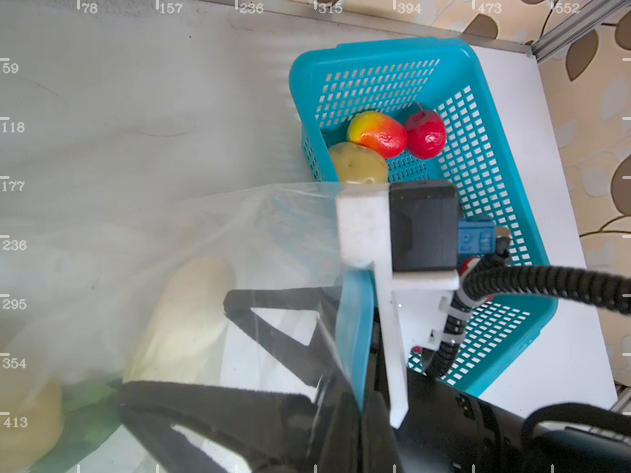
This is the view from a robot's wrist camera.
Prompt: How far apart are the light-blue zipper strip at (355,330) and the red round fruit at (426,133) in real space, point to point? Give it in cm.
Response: 34.5 centimetres

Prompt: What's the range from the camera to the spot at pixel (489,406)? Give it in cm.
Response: 14.1 centimetres

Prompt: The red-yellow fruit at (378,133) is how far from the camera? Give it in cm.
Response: 36.2 centimetres

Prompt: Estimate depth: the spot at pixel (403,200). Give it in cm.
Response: 10.1 centimetres

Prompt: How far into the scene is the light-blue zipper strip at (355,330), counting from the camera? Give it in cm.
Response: 10.0 centimetres

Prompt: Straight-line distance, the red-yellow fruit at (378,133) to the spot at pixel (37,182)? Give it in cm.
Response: 32.7 centimetres

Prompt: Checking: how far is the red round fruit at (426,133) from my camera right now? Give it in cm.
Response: 37.8 centimetres

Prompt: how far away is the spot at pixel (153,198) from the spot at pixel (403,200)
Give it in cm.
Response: 28.6 centimetres

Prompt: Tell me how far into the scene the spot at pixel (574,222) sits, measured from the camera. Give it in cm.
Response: 55.5 centimetres

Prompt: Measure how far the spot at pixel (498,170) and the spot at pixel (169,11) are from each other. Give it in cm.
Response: 42.0 centimetres

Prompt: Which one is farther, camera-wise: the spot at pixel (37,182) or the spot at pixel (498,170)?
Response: the spot at pixel (498,170)

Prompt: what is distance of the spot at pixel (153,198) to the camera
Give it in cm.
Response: 31.9 centimetres

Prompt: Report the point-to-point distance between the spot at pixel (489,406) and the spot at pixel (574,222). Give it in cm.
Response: 62.5 centimetres

